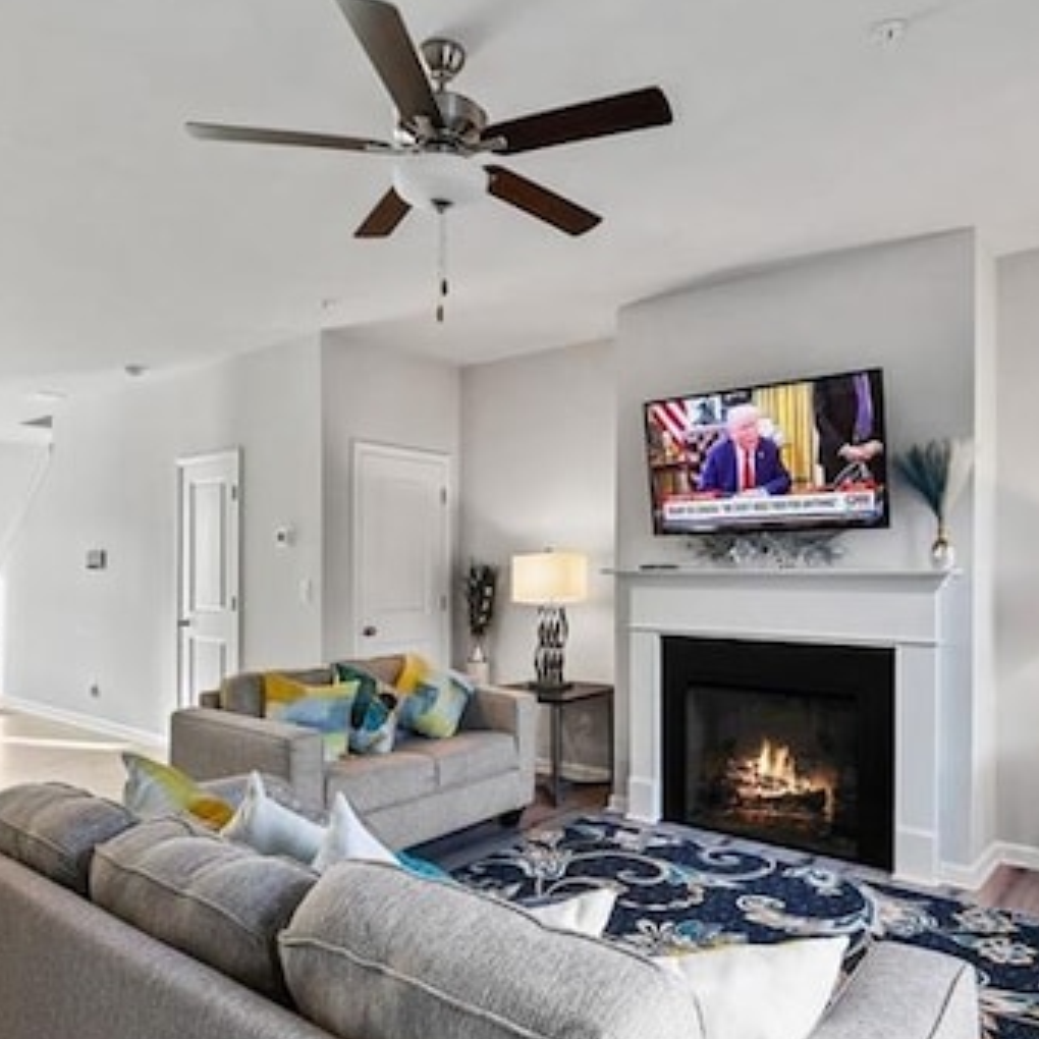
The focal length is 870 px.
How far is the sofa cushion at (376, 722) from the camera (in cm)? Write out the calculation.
Endpoints: (370, 689), (370, 755)
True span ~ 29.2 cm
Span in the image = 755 - 689 = 66 px
Depth = focal length * true span / span in the image = 870 * 29.2 / 66 = 384.9 cm
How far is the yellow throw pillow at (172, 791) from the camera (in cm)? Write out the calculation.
Endpoints: (124, 767), (235, 811)
True span ~ 29.7 cm
Span in the image = sqrt((235 - 124)**2 + (811 - 767)**2) = 119 px
Depth = focal length * true span / span in the image = 870 * 29.7 / 119 = 217.1 cm
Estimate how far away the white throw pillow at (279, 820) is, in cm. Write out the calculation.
Endpoints: (236, 802), (324, 844)
True span ~ 20.1 cm
Span in the image = sqrt((324 - 236)**2 + (844 - 802)**2) = 98 px
Depth = focal length * true span / span in the image = 870 * 20.1 / 98 = 178.4 cm
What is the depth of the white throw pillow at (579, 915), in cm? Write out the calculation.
Endpoints: (529, 912), (613, 912)
True span ~ 12.9 cm
Span in the image = 613 - 529 = 84 px
Depth = focal length * true span / span in the image = 870 * 12.9 / 84 = 133.6 cm
